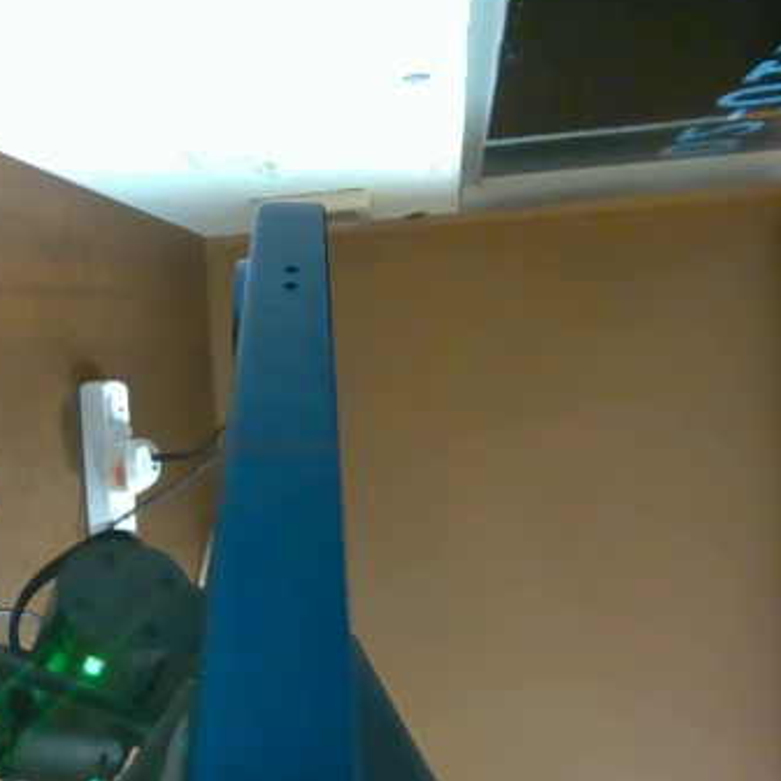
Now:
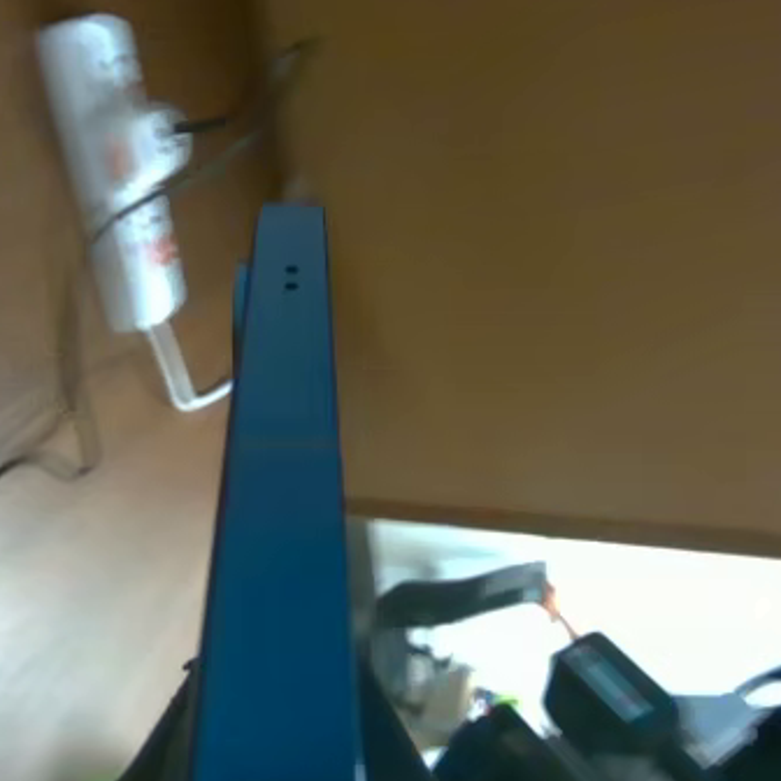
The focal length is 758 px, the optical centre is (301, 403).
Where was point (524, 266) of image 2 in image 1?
[407, 570]
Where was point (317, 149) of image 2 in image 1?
hidden
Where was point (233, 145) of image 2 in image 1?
[188, 462]
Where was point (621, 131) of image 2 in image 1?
[474, 475]
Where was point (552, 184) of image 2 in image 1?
[426, 509]
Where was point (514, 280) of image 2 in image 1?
[400, 581]
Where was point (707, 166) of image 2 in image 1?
[536, 504]
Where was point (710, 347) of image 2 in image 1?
[551, 643]
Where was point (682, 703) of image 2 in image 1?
out of view
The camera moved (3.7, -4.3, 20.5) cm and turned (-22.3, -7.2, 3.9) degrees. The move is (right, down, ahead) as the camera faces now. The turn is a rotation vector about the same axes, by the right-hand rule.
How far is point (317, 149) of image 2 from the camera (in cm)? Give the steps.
In image 1: hidden, so can't triangulate
Depth ≈ 87.2 cm
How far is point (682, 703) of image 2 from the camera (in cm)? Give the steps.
In image 1: out of view, so can't triangulate
Depth ≈ 25.5 cm
